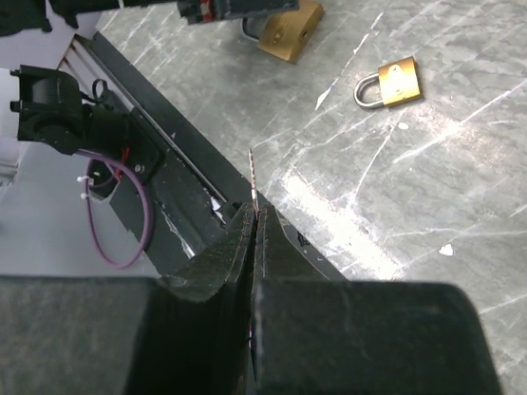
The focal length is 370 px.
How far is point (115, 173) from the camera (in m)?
0.525
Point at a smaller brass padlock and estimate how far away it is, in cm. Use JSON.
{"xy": [396, 77], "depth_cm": 31.9}
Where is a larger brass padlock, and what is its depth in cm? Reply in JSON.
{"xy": [287, 33], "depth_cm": 39.1}
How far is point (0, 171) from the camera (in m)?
0.723
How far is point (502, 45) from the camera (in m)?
0.287
